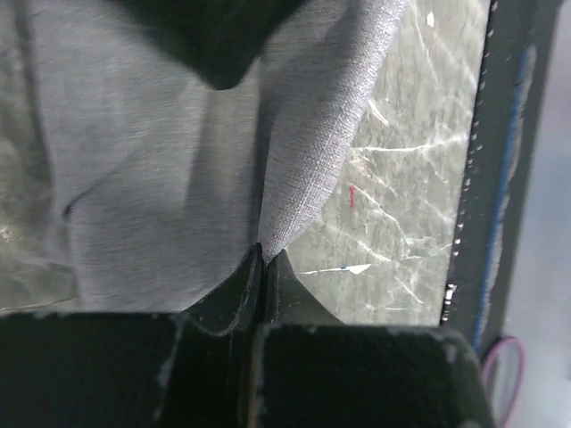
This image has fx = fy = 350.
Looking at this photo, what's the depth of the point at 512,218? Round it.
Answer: Approx. 14 in
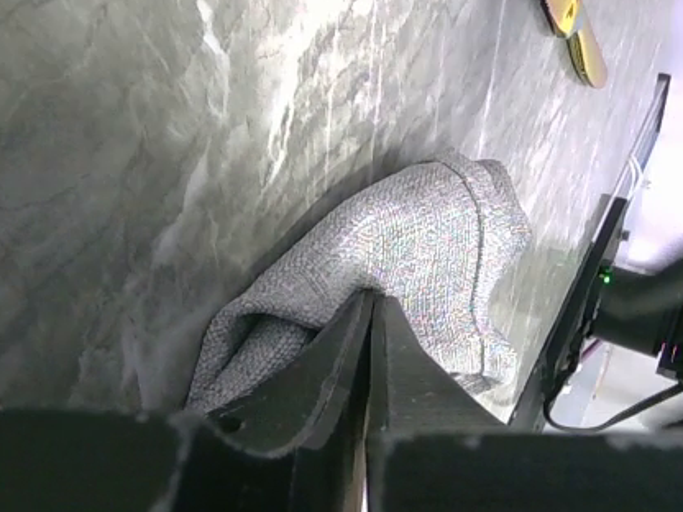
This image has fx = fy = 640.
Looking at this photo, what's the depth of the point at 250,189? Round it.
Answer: Approx. 5 in
